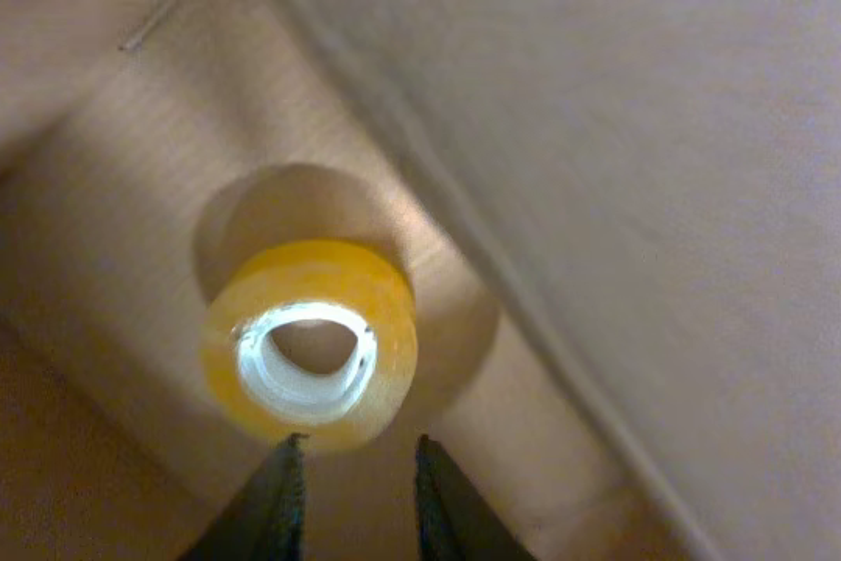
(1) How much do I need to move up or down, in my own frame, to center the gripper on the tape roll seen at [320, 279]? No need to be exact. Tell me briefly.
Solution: Around 2 cm up, I think.
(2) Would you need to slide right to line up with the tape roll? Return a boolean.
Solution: False
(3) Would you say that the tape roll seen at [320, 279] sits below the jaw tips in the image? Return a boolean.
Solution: False.
